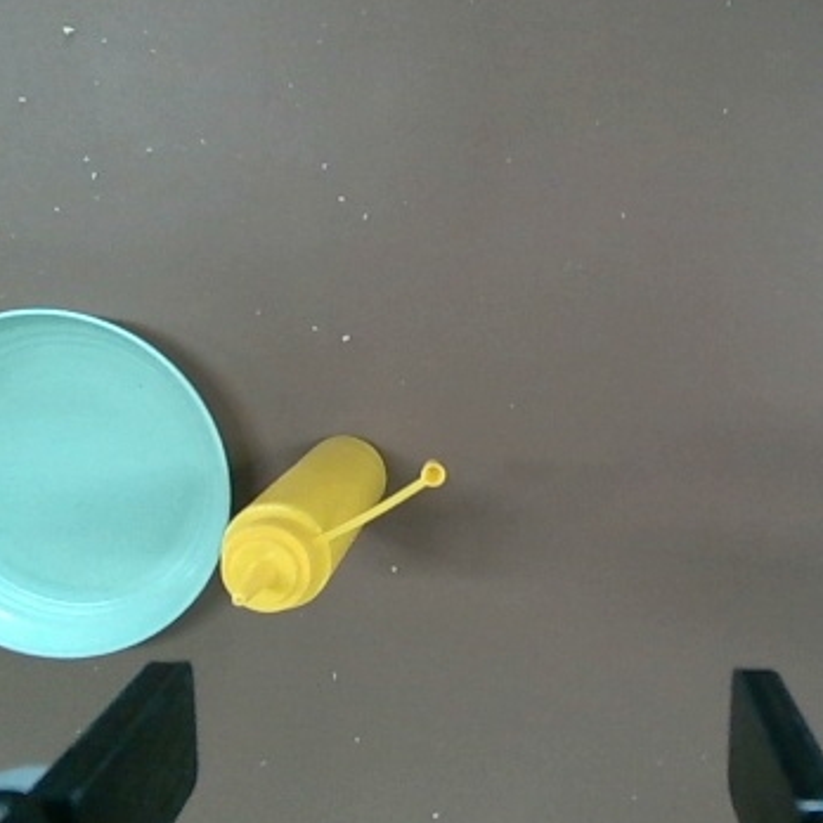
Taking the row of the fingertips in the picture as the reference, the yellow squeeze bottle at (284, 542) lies above it.
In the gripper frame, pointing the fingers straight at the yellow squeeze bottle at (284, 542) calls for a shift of 8.9 cm left and 4.2 cm down.
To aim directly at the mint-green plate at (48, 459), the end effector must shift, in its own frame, down.
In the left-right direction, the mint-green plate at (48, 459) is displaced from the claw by 26.2 cm left.
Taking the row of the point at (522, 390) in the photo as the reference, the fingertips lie below it.
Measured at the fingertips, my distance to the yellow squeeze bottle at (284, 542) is 23.4 cm.
